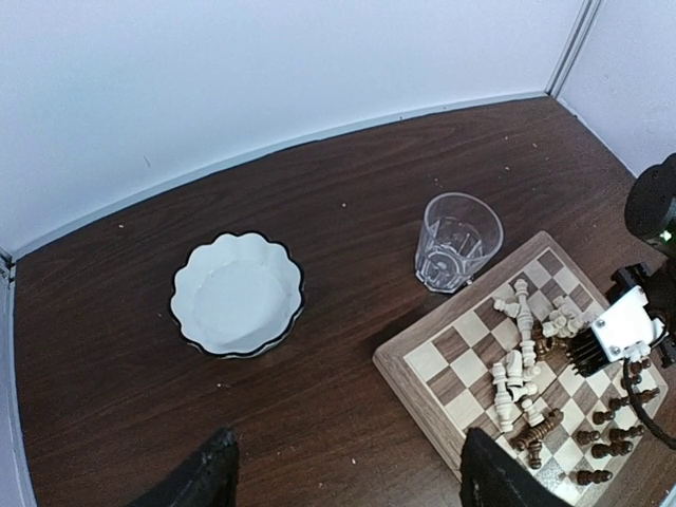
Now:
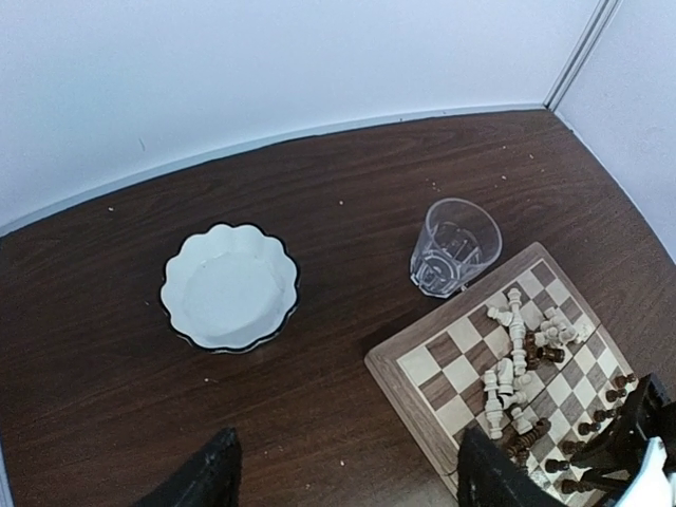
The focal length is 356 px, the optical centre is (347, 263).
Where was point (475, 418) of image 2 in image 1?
[485, 412]
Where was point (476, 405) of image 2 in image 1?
[486, 398]
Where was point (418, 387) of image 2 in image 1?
[426, 382]
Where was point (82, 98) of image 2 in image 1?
[85, 122]
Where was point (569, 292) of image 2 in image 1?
[578, 279]
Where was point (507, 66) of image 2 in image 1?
[503, 55]
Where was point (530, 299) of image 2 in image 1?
[538, 289]
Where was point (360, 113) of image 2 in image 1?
[359, 115]
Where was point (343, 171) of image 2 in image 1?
[345, 174]
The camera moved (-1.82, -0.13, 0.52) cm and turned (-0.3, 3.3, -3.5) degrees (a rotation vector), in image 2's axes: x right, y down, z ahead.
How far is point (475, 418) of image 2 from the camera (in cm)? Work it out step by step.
Match in image 1: (485, 412)
Lens distortion: too large to triangulate
Depth ≈ 30.9 cm
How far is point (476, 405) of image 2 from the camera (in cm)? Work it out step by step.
Match in image 1: (486, 398)
Lens distortion: too large to triangulate
Depth ≈ 31.6 cm
